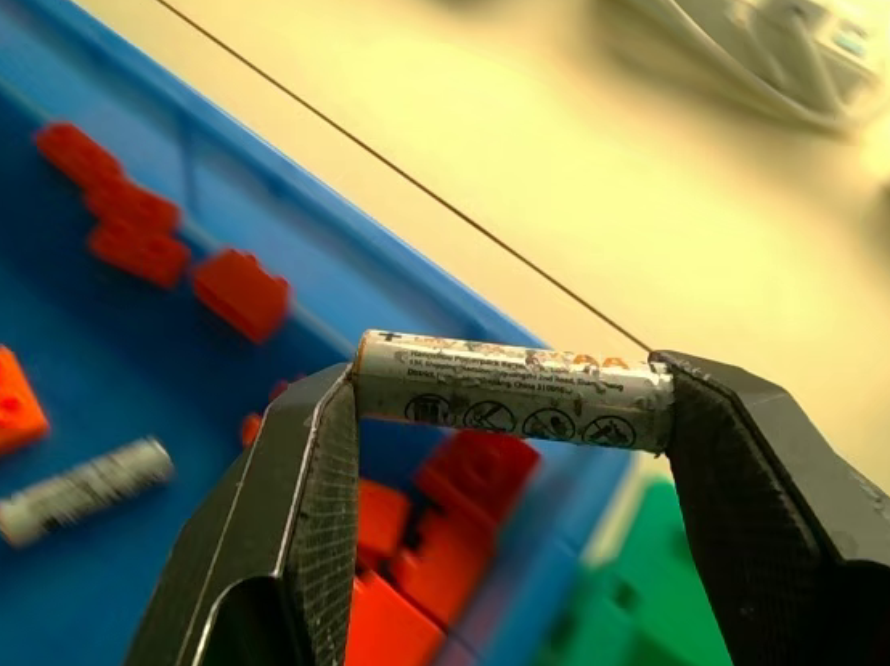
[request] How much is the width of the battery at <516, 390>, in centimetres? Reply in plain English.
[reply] The battery at <516, 390> has a width of 1.3 centimetres.
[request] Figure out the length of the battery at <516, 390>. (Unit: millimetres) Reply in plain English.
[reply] In the real world, the longest dimension of the battery at <516, 390> is about 48 millimetres.
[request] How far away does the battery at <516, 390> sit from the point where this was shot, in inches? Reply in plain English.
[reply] The distance from the camera to the battery at <516, 390> is 3.8 inches.
